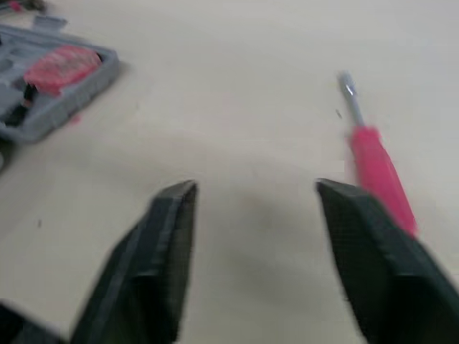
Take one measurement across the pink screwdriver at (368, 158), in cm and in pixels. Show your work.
Actual size ≈ 2.2 cm
Edges: (355, 164), (386, 150)
Size in pixels = √((386 − 355)² + (164 − 150)²) = 34 px
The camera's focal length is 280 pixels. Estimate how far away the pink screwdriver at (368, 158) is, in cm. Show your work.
Distance from the camera = focal length × actual size ÷ size in pixels = 280 × 2.2 ÷ 34 = 18.1 cm
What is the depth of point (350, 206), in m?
0.073
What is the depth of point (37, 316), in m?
0.137
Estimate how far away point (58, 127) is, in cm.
23.3
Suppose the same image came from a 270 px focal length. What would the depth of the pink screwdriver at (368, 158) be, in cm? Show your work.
Distance from the camera = focal length × actual size ÷ size in pixels = 270 × 2.2 ÷ 34 = 17.5 cm
